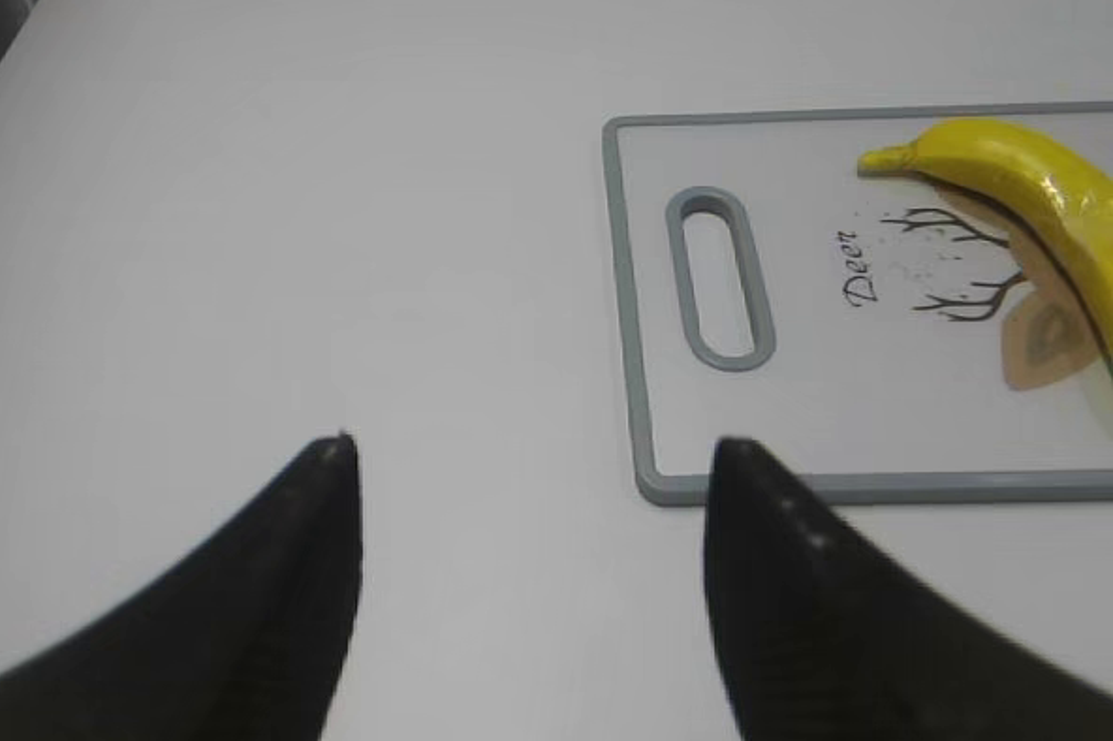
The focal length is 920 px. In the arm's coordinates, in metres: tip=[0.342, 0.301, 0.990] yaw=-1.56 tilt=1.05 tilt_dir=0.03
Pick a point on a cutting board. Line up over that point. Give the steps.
Cutting board: at (931, 375)
Where the gripper would land: below the image
Offset right in the image ≈ 0.169 m
Offset up in the image ≈ 0.167 m
Image right, in the arm's axes = (cos(yaw), sin(yaw)) = (cos(-1.56), sin(-1.56)) = (0.011, -1.000)
Image up, in the arm's axes = (-sin(yaw), cos(yaw)) = (1.000, 0.011)
Move = offset right × image right + offset up × image up = 0.169 × (0.011, -1.000) + 0.167 × (1.000, 0.011) = (0.169, -0.167) m
New position = tip + move = (0.342, 0.301) + (0.169, -0.167) = (0.511, 0.134) m
Distance to move = √(0.169² + (-0.167)²) = 0.238 m
Lined up already (within 0.02 m)? 0.238 ≥ 0.02, so no
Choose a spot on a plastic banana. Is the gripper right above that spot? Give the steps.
Plastic banana: at (1006, 162)
Where the gripper would land: below the image
Offset right in the image ≈ 0.223 m
Offset up in the image ≈ 0.269 m
Image right, in the arm's axes = (cos(yaw), sin(yaw)) = (cos(-1.56), sin(-1.56)) = (0.011, -1.000)
Image up, in the arm's axes = (-sin(yaw), cos(yaw)) = (1.000, 0.011)
Move = offset right × image right + offset up × image up = 0.223 × (0.011, -1.000) + 0.269 × (1.000, 0.011) = (0.271, -0.220) m
New position = tip + move = (0.342, 0.301) + (0.271, -0.220) = (0.613, 0.081) m
Distance to move = √(0.271² + (-0.220)²) = 0.349 m
Lined up (within 0.02 m)? 0.349 ≥ 0.02, so no
